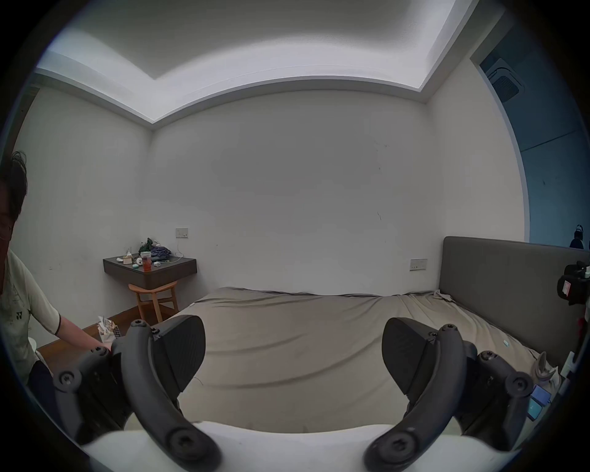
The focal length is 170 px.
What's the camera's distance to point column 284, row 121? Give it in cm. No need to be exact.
134 centimetres

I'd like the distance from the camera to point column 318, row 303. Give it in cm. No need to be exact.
121 centimetres

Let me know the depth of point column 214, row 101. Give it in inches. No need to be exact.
53 inches

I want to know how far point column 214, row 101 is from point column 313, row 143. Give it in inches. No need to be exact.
46 inches

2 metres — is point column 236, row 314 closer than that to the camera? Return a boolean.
true

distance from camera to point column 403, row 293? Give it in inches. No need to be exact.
50 inches

